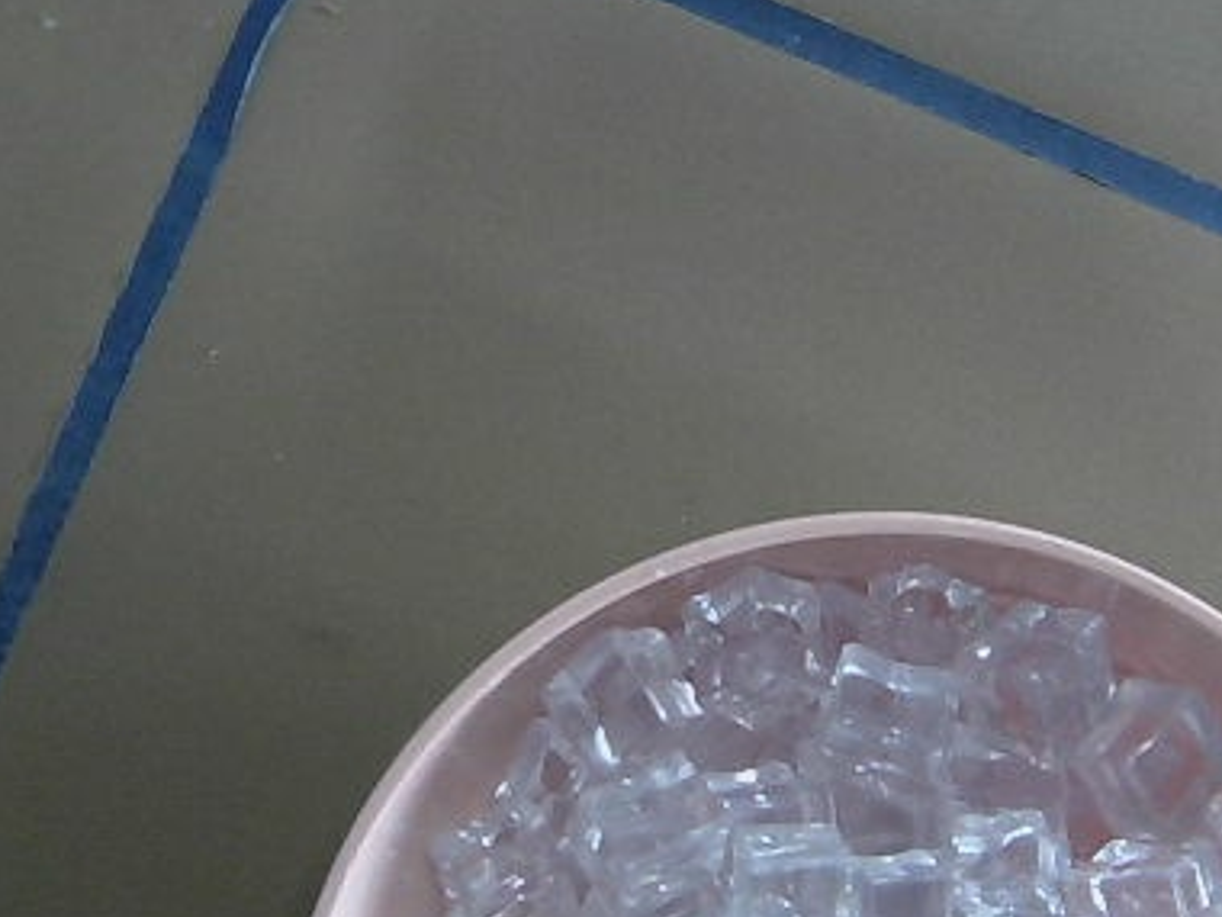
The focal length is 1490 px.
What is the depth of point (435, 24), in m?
0.35
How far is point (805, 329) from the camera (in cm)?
35.0
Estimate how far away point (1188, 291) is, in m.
0.35
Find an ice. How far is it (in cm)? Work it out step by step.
Position in the image: (1152, 764)
Edge pixels: (1106, 823), (1202, 701)
Span in the image = √((1202 - 1106)² + (823 - 701)²) = 155 px
Real span ≈ 3.0 cm
Distance from the camera = focal length × real span / span in the image = 1490 × 3.0 / 155 = 28.8 cm
